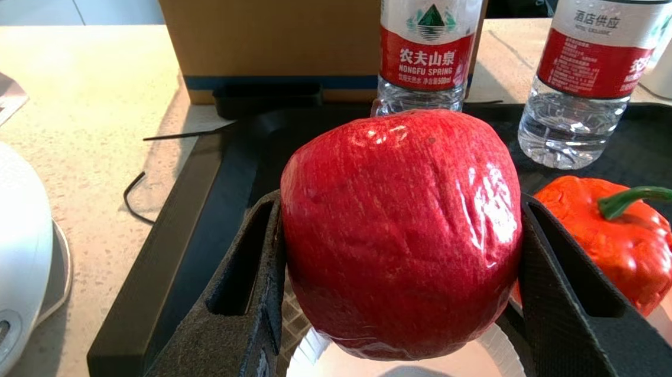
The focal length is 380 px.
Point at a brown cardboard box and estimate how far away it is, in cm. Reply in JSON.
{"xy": [244, 40], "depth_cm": 34.0}
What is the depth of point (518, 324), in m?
0.194
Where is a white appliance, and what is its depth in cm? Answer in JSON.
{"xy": [23, 300], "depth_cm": 16.9}
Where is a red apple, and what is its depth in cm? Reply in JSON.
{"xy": [402, 211], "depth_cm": 8.4}
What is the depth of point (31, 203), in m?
0.193
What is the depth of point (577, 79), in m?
0.249
